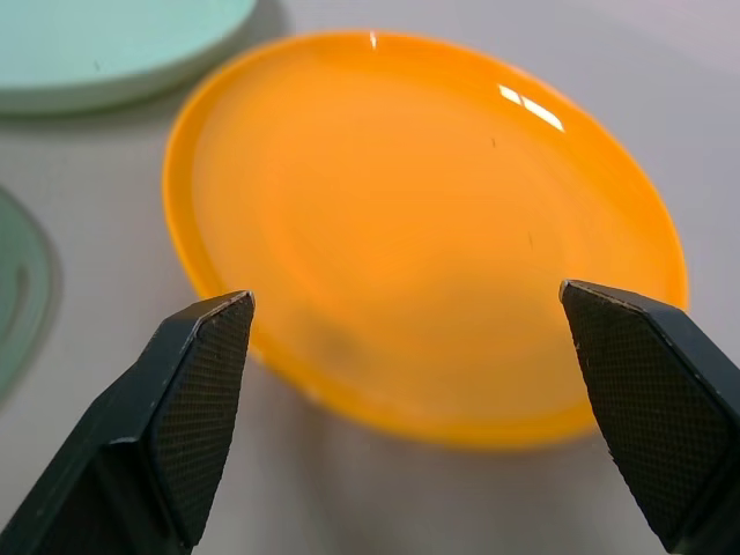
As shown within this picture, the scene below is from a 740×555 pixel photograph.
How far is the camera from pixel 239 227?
15.2cm

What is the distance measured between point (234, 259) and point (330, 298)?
3.3cm

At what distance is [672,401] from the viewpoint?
6.7 centimetres

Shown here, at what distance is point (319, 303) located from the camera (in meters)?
0.143

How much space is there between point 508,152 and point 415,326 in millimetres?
114

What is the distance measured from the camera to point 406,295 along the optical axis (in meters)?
0.155

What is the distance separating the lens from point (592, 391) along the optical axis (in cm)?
9.1

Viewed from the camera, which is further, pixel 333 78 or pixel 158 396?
pixel 333 78

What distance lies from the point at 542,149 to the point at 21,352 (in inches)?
8.63

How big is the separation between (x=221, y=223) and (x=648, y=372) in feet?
0.410

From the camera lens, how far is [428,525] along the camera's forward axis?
114 mm

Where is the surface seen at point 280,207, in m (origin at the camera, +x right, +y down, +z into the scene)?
(-0.030, -0.025, 0.163)

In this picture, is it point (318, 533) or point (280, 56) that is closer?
point (318, 533)

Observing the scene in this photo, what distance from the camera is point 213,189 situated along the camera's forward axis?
15.7 cm

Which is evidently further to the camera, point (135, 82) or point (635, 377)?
point (135, 82)

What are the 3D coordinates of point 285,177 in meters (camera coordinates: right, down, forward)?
(-0.030, -0.037, 0.171)

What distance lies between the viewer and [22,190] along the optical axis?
0.487ft
